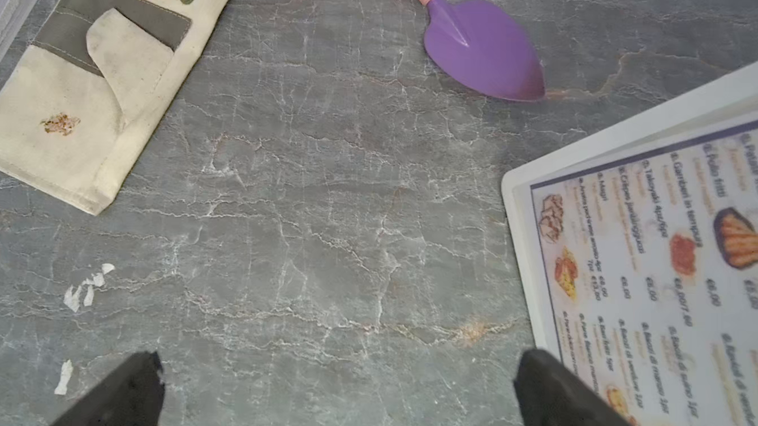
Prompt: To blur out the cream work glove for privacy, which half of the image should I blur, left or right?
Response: left

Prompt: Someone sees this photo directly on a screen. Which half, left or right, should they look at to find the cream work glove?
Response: left

